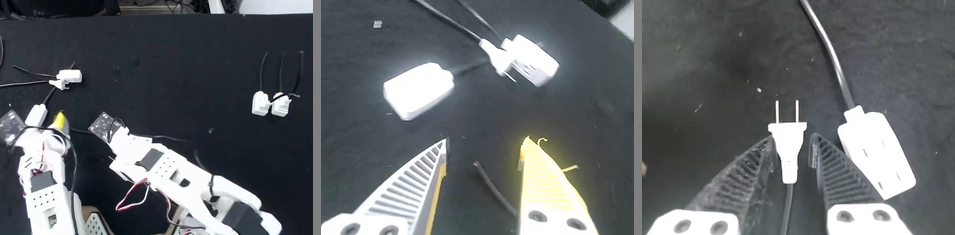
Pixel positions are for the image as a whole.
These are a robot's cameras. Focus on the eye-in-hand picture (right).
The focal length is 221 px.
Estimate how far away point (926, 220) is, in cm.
14.9
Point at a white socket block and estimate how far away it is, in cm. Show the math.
Pixel: (877, 152)
Endpoints: (852, 108), (895, 195)
Apparent span = √((895 − 852)² + (195 − 108)²) = 97 px
Actual span ≈ 5.6 cm
Depth = focal length × actual span / apparent span = 221 × 5.6 / 97 = 12.8 cm
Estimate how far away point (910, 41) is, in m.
0.147
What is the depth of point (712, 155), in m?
0.151
